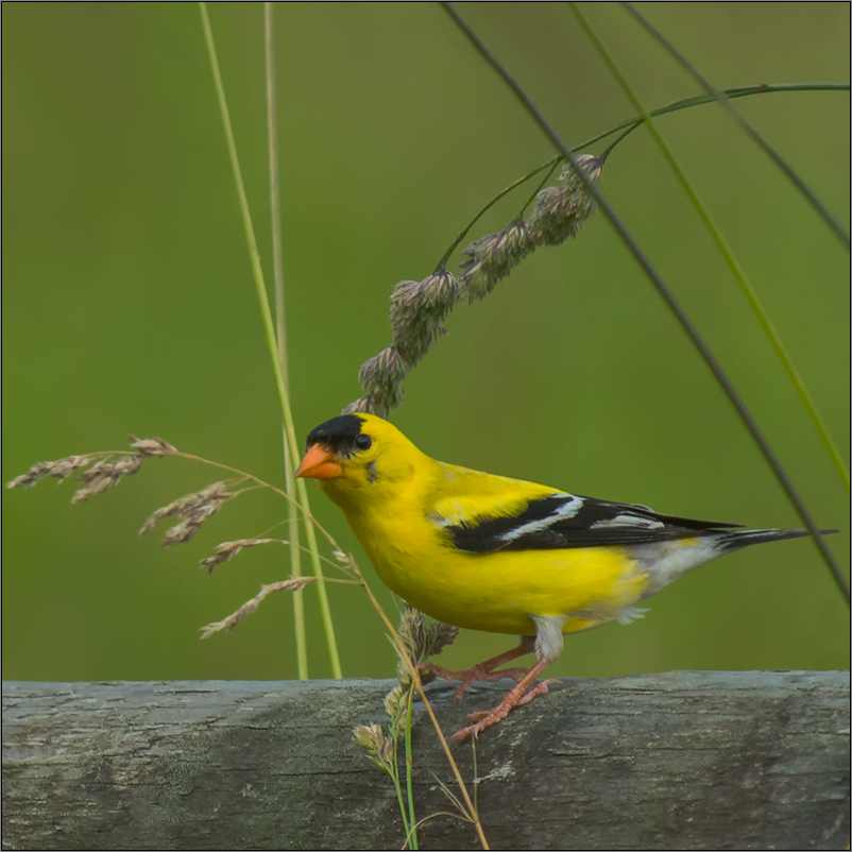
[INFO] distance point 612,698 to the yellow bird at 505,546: 2.2 in.
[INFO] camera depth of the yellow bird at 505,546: 12.6 in.
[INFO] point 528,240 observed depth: 10.4 in.
